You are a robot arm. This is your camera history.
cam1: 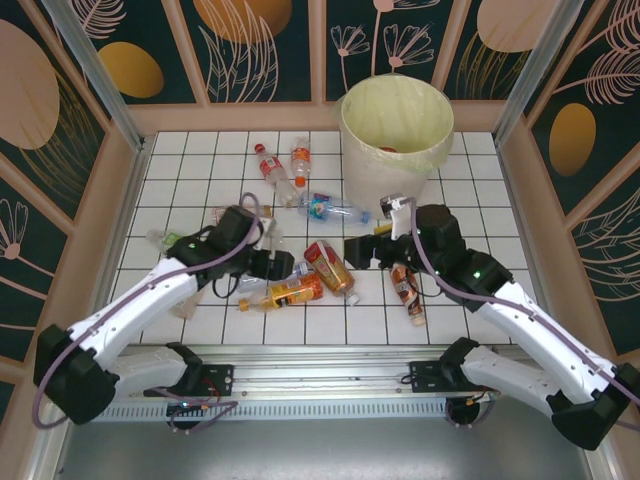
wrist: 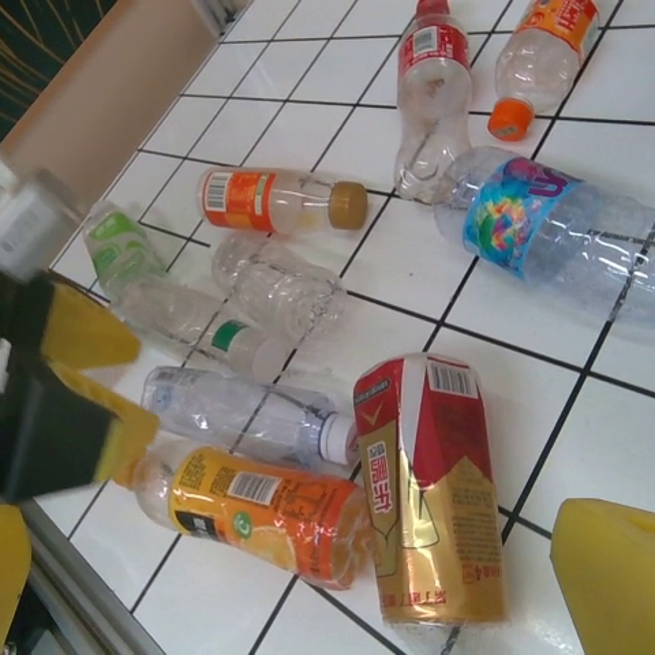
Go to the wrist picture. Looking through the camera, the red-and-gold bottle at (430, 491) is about 273 mm away.
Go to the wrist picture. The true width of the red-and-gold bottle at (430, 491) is 66 mm.
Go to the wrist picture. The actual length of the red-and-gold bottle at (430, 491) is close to 136 mm.
